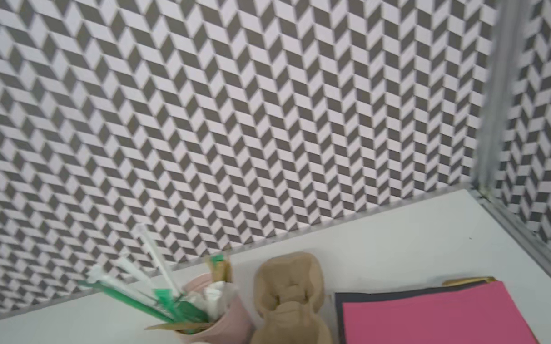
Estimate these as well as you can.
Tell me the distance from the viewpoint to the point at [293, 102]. It's about 20.3 inches away.
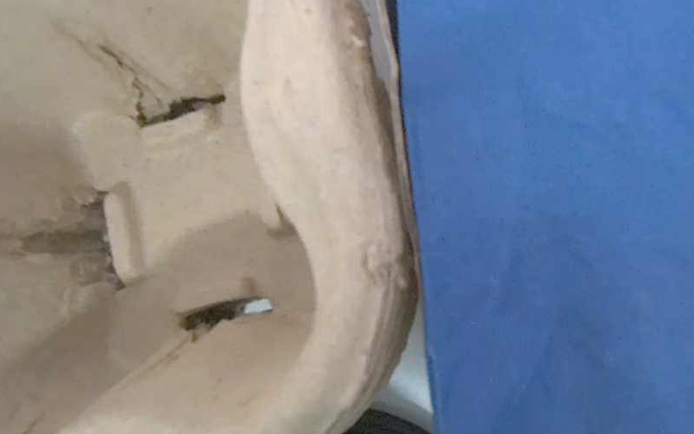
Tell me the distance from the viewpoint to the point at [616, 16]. It's about 3.8 inches away.
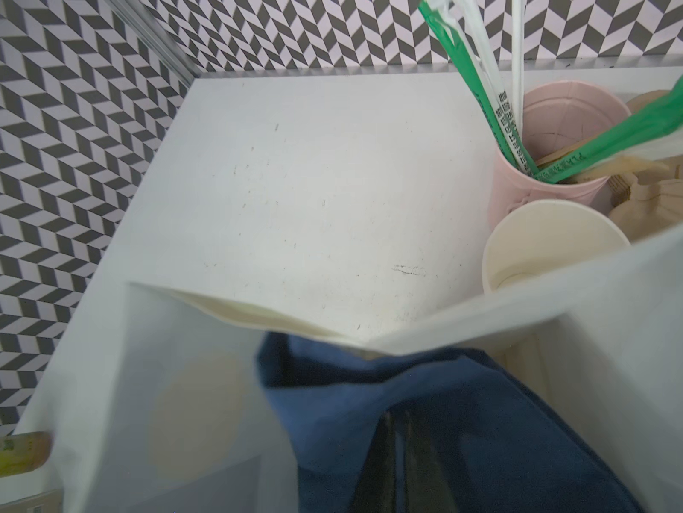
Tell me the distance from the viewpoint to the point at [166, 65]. It's about 25.2 inches away.
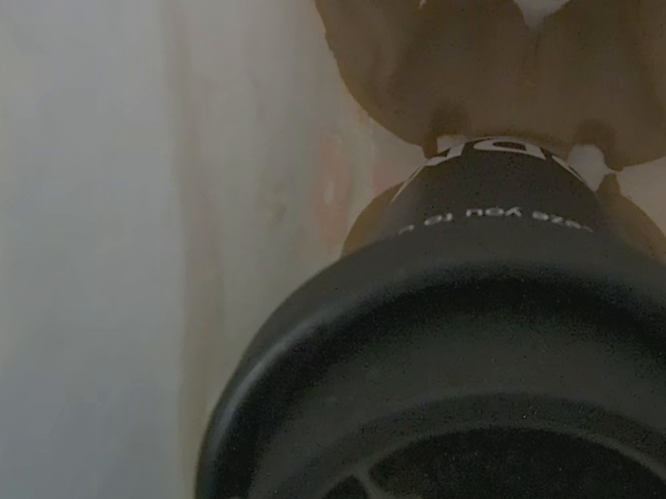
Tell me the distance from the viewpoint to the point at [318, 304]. It's about 3.3 inches away.
